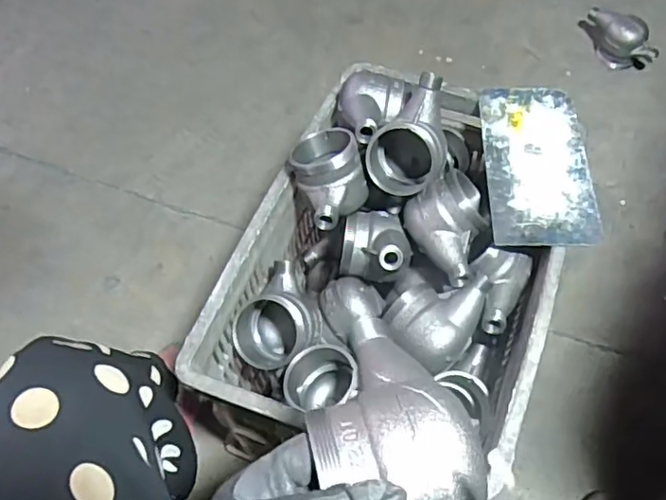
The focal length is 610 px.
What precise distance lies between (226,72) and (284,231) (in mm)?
737

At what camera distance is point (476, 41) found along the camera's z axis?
4.587 feet

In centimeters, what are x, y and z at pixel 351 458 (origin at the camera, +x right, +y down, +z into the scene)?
(0.9, 9.9, 28.8)

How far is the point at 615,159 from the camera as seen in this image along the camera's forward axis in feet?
3.834

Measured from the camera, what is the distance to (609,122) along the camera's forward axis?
1241mm

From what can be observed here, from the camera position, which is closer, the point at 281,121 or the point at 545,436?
the point at 545,436

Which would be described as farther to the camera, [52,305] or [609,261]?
[52,305]

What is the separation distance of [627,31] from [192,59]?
98.7 centimetres

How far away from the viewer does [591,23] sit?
1.374m

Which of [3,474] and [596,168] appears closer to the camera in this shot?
[3,474]

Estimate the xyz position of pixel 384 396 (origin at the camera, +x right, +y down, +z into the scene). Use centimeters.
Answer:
(2.7, 7.6, 31.4)

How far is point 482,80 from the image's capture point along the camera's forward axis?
1.346 meters

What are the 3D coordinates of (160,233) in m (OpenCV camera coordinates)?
(-0.328, -0.032, 1.182)

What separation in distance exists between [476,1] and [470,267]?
1.011 meters

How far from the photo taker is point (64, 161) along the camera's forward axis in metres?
1.349

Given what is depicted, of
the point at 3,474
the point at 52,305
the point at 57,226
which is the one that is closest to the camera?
the point at 3,474

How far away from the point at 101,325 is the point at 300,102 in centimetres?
61.2

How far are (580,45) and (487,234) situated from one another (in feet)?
2.874

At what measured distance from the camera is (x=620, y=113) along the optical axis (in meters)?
1.257

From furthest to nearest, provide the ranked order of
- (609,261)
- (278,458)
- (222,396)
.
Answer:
(609,261) → (222,396) → (278,458)

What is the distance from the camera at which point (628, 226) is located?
3.493 feet

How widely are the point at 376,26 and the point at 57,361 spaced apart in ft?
4.100

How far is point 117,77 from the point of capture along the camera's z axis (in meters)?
1.482
